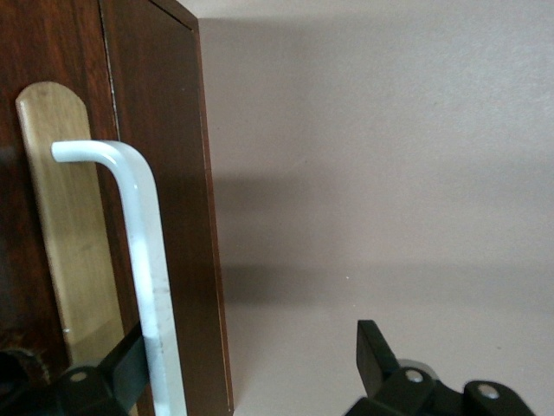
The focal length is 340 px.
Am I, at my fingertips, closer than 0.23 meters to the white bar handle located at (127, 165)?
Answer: yes
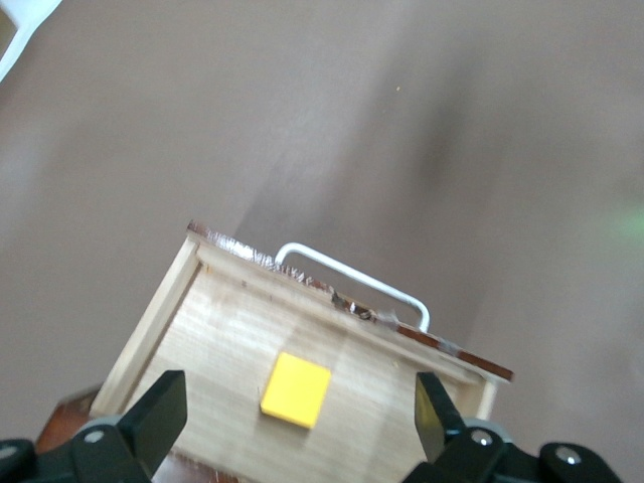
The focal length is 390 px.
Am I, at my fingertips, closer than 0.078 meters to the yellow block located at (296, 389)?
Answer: no
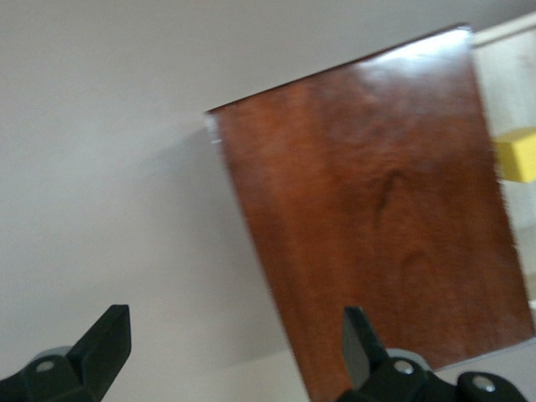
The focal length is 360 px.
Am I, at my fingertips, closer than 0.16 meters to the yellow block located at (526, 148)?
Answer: no
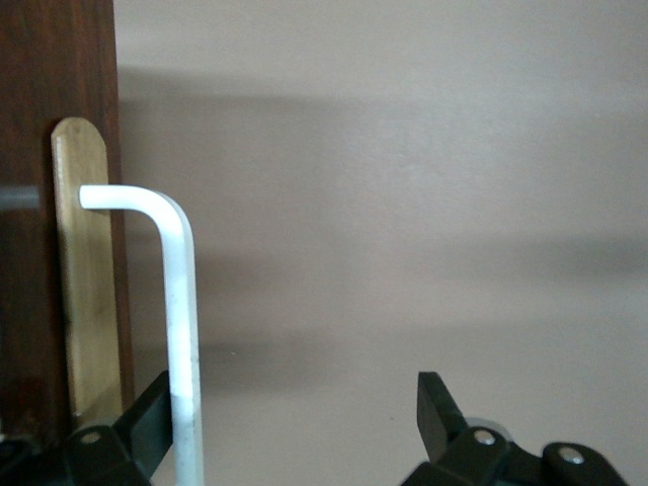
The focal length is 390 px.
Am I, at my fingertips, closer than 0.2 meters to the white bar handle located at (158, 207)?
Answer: yes
